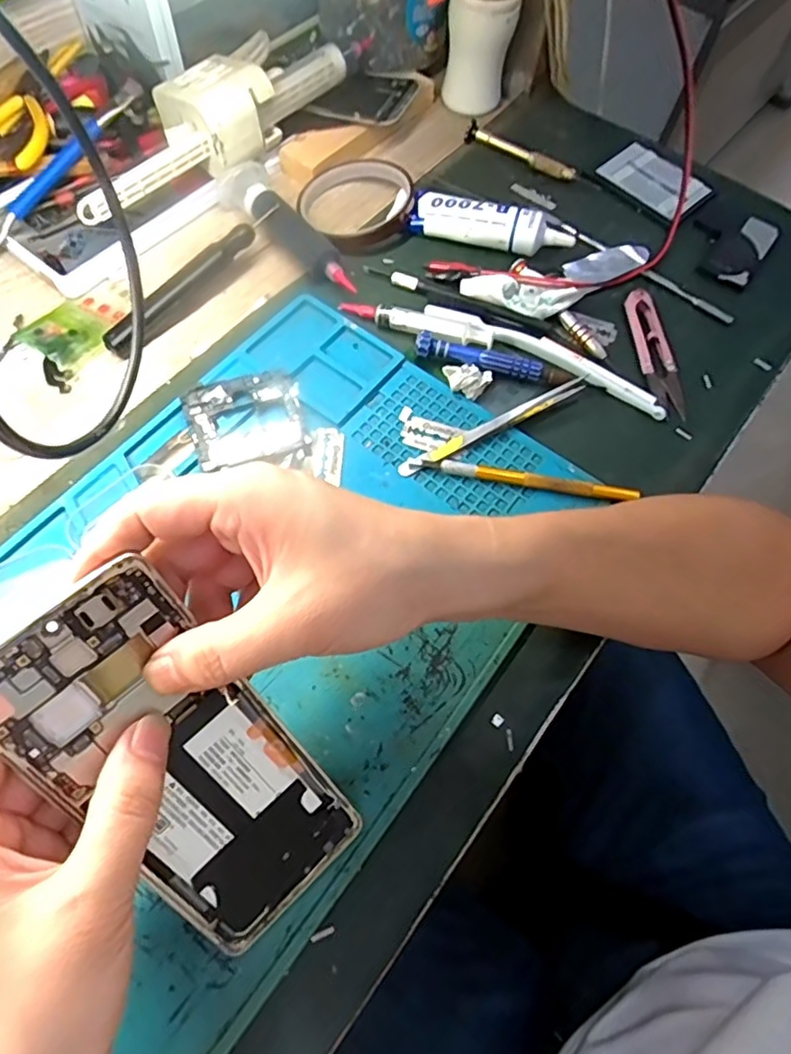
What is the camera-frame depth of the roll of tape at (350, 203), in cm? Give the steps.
Edge pixels: (297, 206), (413, 206)
True size across the view ≈ 8.7 cm
Size in the image = 413 - 297 = 116 px
Focal length ≈ 610 px
Distance = focal length × true size / size in the image = 610 × 8.7 / 116 = 45.8 cm
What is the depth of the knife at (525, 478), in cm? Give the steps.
Edge pixels: (407, 461), (640, 498)
True size across the view ≈ 13.9 cm
Size in the image = √((640 - 407)² + (498 - 461)²) = 236 px
Distance = focal length × true size / size in the image = 610 × 13.9 / 236 = 35.9 cm
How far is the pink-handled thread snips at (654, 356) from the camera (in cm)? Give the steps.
Edge pixels: (636, 288), (681, 422)
True size across the view ≈ 9.5 cm
Size in the image = √((681 - 636)² + (422 - 288)²) = 141 px
Distance = focal length × true size / size in the image = 610 × 9.5 / 141 = 41.1 cm
